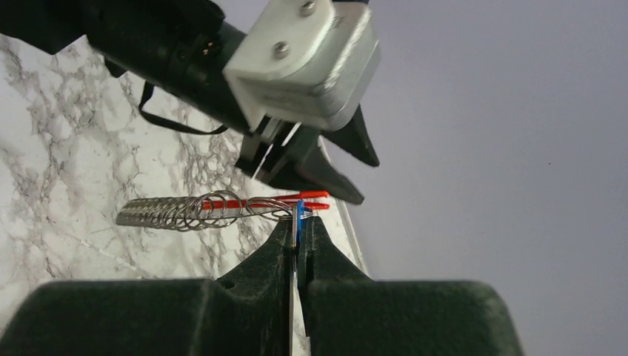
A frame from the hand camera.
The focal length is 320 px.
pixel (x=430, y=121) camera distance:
74.5 centimeters
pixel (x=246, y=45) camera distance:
11.8 centimeters
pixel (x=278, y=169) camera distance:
19.8 centimeters
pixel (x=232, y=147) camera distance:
73.6 centimeters
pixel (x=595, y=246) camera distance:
55.8 centimeters
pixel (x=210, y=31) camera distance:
17.5 centimeters
